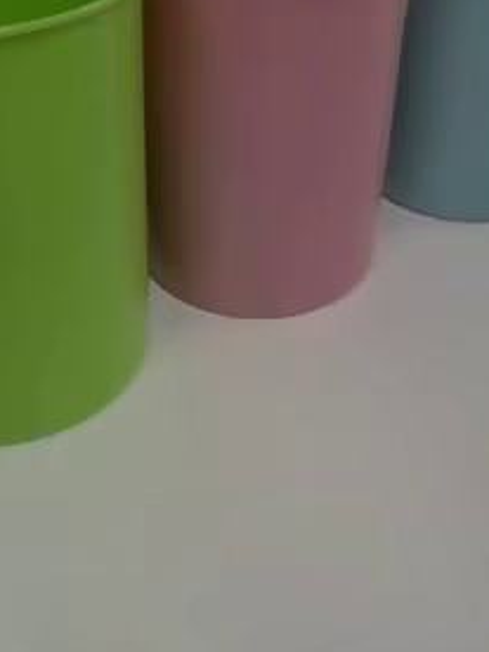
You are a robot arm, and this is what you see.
Between pixel <152, 353> and pixel <353, 41>, which is at greater depth? Answer in a sentence. Answer: Pixel <152, 353> is deeper.
Please compare pixel <142, 1> and pixel <152, 178> and say which is nearer to the camera. Answer in a sentence. Answer: The closer one is pixel <142, 1>.
whats closer to the camera pixel <357, 624> or pixel <464, 289>
Answer in a sentence. Answer: Pixel <357, 624> sits closer.
What depth would a depth sensor at the camera report for pixel <433, 395>? Tell me briefly. Answer: 51.4 cm or so.
How much is the distance from pixel <152, 353> to the pink bin at <268, 100>? Answer in a sentence. Answer: It's about 16.4 cm.
distance from camera to the pink bin at <268, 100>? Tell me briefly. Answer: About 46.2 cm.
How far are pixel <464, 289> and pixel <152, 178> from each other? Tell me briefly. Answer: Close to 20.9 cm.
